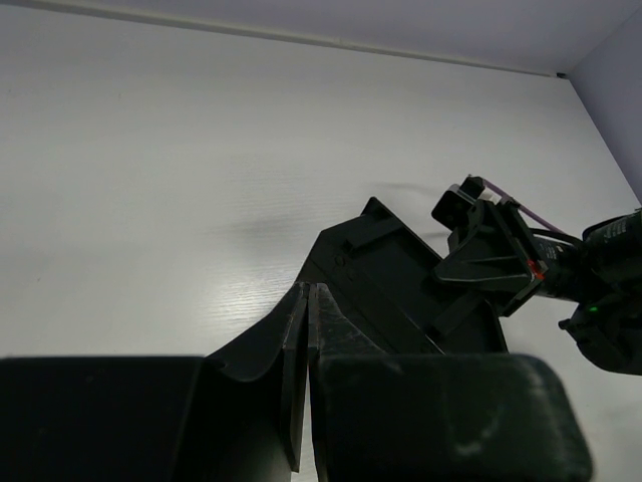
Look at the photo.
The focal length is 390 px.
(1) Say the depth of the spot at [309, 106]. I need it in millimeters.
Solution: Roughly 543 mm from the viewpoint.
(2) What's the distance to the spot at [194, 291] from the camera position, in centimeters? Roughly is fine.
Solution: Roughly 39 cm from the viewpoint.
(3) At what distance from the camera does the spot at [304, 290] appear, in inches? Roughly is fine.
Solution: 5 in.
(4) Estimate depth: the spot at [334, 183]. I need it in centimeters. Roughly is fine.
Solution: I'd estimate 50 cm.
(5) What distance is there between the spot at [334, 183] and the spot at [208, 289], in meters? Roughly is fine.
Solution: Straight line: 0.21 m.
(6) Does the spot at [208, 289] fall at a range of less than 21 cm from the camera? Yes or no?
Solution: no
